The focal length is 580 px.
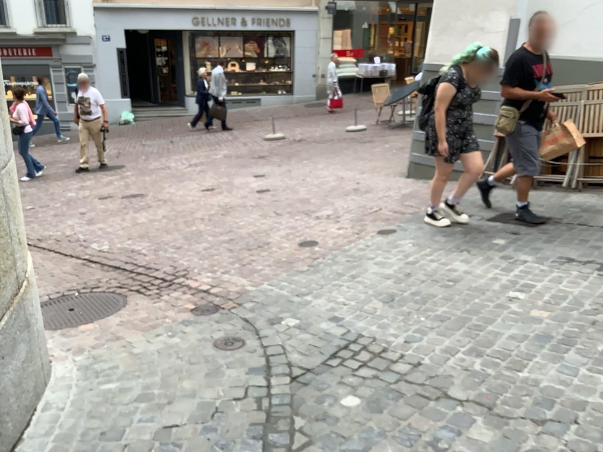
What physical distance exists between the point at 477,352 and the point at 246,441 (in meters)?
1.25

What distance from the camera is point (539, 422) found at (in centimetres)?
229

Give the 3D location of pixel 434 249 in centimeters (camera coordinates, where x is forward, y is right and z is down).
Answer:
(446, 101, 18)

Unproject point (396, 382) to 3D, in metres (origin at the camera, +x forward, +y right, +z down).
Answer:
(2.68, 0.44, 0.72)

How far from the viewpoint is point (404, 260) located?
4.31 metres

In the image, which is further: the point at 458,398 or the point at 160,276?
the point at 160,276

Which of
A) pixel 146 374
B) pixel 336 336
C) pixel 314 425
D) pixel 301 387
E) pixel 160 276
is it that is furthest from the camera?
pixel 160 276

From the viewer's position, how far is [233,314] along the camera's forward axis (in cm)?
371

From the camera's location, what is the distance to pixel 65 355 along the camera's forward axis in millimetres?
3178

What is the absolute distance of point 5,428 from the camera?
6.82ft

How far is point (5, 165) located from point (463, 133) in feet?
11.5

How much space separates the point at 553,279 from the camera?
3.66 m

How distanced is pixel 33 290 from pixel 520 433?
2.05m

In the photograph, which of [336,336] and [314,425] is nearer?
[314,425]

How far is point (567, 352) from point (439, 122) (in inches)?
95.3

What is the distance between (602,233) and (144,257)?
12.2 ft

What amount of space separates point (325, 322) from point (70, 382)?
141 centimetres

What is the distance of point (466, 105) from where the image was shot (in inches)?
181

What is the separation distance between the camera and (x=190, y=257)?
16.0 feet

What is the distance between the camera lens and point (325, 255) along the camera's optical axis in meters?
4.68

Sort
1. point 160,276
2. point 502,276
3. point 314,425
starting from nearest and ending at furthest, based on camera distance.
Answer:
1. point 314,425
2. point 502,276
3. point 160,276

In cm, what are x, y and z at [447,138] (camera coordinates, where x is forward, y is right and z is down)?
(475, 119, -71)

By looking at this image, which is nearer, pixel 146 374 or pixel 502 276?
pixel 146 374
